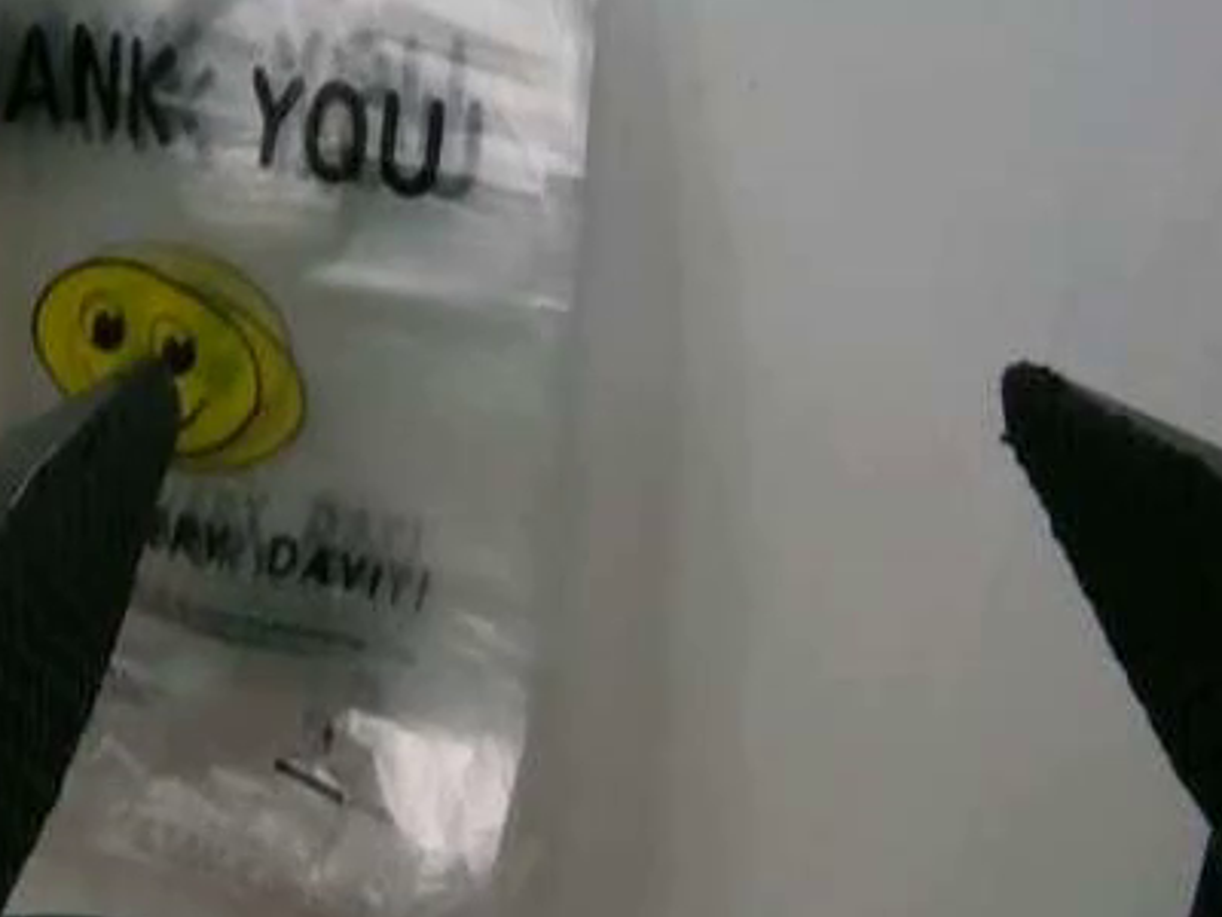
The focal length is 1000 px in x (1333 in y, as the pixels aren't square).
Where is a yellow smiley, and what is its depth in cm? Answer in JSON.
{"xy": [142, 304], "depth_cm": 40.6}
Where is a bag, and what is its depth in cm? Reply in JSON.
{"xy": [68, 108], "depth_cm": 40.2}
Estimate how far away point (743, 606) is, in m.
0.453
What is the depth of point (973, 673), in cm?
45.3
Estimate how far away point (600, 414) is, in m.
0.442
